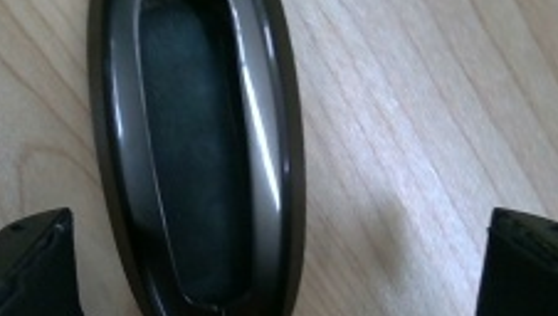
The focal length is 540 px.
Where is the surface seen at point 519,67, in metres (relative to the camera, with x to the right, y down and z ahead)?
(0.054, -0.020, 0.130)

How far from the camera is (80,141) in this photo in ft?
0.385

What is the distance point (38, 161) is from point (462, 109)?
0.318ft

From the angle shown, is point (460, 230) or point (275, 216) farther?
point (460, 230)

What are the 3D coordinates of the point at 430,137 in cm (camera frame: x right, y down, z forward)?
(3.4, -0.4, 12.7)

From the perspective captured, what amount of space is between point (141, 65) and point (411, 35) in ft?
0.202

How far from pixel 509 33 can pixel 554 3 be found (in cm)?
1.2

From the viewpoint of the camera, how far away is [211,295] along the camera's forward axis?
104 millimetres

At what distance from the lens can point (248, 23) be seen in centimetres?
10.4

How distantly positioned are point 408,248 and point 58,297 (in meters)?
0.079

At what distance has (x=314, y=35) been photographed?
124mm

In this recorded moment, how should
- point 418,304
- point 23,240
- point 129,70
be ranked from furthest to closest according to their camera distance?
point 418,304 > point 129,70 > point 23,240

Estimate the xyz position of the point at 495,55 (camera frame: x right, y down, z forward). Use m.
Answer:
(0.049, -0.023, 0.129)

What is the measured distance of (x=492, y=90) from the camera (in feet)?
0.422

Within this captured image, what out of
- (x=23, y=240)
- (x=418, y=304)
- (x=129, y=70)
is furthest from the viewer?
(x=418, y=304)

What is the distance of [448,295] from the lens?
126 mm

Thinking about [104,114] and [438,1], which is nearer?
[104,114]

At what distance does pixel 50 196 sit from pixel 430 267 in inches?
3.48

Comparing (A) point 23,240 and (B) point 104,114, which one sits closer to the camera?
(A) point 23,240

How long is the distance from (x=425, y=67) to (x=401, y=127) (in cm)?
1.4

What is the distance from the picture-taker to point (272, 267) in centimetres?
10.5

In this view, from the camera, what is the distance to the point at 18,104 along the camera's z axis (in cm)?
11.6

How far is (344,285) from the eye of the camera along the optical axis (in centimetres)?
12.3
